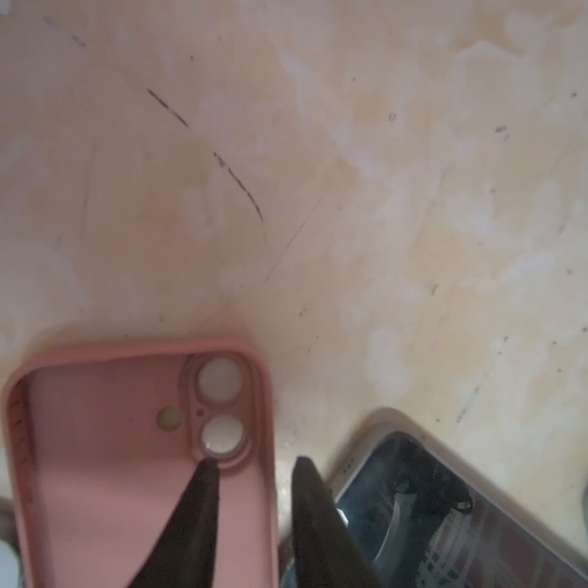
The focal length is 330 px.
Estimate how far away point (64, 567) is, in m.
0.11
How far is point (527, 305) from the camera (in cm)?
12.6
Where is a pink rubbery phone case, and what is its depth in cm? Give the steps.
Location: (101, 468)
Opposite edges: (11, 473), (273, 461)
Size in pixels = √((273 - 11)² + (473 - 461)²) = 262 px
Real size ≈ 8.0 cm
Distance = focal length × real size / size in pixels = 330 × 8.0 / 262 = 10.1 cm
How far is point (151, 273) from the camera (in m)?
0.10
